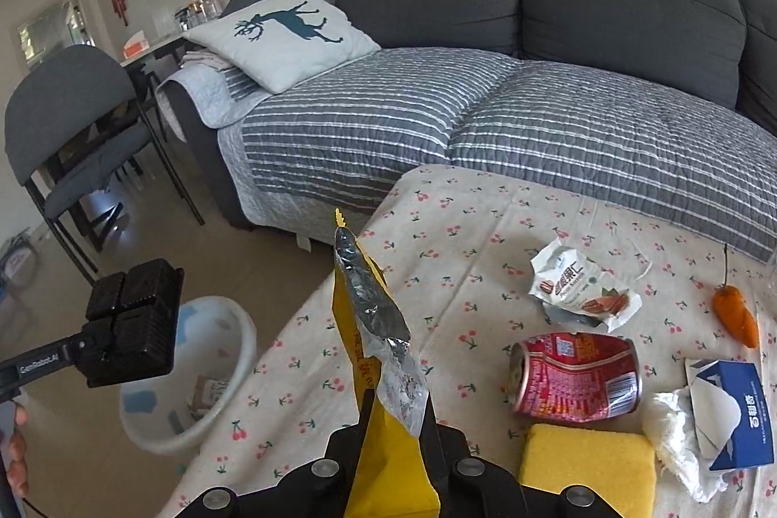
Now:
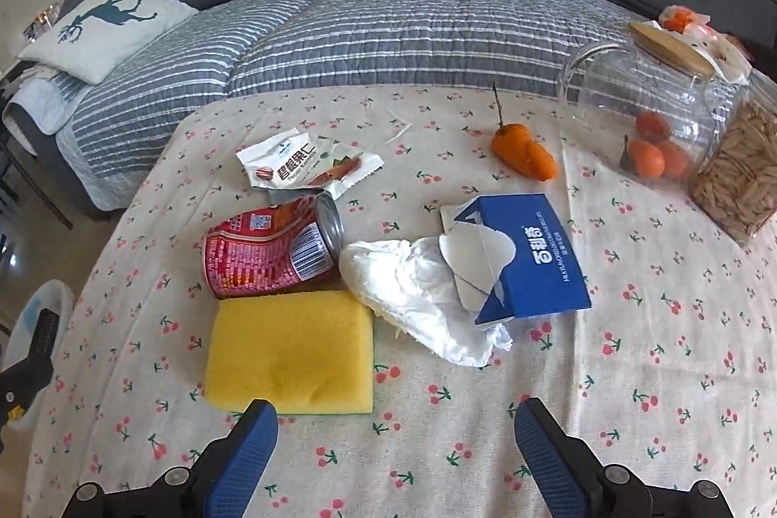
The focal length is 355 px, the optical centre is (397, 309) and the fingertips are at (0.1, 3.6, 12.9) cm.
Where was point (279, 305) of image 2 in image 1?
[593, 441]
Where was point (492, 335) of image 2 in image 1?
[718, 481]
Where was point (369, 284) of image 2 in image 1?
[671, 438]
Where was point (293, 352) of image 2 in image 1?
[607, 486]
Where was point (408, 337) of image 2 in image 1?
[676, 478]
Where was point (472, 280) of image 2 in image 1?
[709, 434]
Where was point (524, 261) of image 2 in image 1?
[745, 425]
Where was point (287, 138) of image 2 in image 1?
[561, 252]
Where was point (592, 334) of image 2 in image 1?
[763, 482]
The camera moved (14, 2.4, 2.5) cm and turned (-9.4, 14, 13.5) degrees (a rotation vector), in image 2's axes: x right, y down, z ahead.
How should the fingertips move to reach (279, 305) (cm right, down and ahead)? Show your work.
In image 1: (593, 441)
Lens distortion: too large to triangulate
Depth: about 17.8 cm
Right of the camera: about -6.2 cm
Down from the camera: about -0.2 cm
From the fingertips = (right, down, depth) - fingertips = (-6.2, -0.2, 17.8) - (0.1, 3.6, 12.9) = (-6.3, -3.8, 4.9) cm
Between the fingers? no
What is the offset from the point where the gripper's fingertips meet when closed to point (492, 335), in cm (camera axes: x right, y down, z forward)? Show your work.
In image 1: (718, 481)
Lens distortion: too large to triangulate
Depth: about 17.6 cm
Right of the camera = (x - centre x) * depth / focal length = (492 - 397) * 17.6 / 355 = 4.7 cm
Down from the camera = (y - centre y) * depth / focal length = (335 - 309) * 17.6 / 355 = 1.3 cm
From the fingertips = (right, down, depth) - fingertips = (4.7, 1.3, 17.6) - (0.1, 3.6, 12.9) = (4.6, -2.3, 4.7) cm
Between the fingers? no
